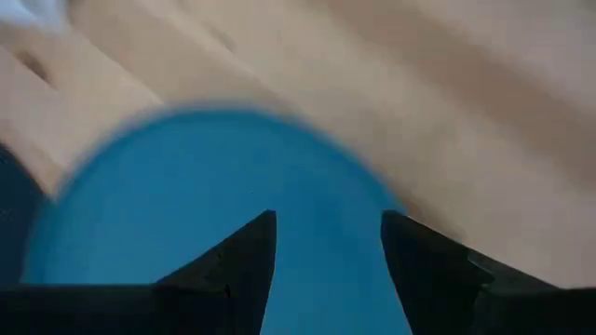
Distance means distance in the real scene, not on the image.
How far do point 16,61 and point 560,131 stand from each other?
35.4cm

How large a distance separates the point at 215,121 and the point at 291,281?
0.107 meters

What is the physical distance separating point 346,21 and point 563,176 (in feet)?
0.456

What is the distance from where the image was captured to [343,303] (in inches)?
6.80

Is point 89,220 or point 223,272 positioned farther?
point 89,220

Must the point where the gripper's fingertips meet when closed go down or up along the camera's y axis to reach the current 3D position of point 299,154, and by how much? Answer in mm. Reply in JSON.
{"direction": "up", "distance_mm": 27}

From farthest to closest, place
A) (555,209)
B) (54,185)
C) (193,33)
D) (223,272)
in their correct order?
1. (54,185)
2. (193,33)
3. (555,209)
4. (223,272)

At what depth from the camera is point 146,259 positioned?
200 millimetres

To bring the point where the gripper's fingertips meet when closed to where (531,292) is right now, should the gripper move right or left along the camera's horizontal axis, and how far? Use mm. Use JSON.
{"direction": "right", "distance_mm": 25}

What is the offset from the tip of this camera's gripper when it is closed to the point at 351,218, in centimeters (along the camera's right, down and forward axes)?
(1.9, 0.9, 6.2)

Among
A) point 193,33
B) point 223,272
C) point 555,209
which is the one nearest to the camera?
point 223,272

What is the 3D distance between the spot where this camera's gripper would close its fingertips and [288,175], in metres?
0.073

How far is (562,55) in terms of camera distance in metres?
0.149

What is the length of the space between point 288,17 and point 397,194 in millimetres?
121

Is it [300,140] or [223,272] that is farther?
[300,140]

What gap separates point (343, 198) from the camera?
0.172m

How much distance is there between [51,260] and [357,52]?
251mm

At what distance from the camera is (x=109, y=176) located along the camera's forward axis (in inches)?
7.92

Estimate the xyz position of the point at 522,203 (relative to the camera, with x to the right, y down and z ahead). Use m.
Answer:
(0.115, 0.017, 0.155)

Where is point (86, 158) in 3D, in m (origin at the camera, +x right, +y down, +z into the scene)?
(-0.146, -0.008, 0.205)

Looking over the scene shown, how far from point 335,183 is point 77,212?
180 millimetres

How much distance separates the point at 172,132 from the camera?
0.189m

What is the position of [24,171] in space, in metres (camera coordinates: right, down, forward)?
(-0.205, 0.001, 0.224)

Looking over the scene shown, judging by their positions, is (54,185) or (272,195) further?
(54,185)

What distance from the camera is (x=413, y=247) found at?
82 mm

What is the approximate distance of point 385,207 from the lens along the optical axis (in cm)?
16.7

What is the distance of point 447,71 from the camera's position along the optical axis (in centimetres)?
16.1
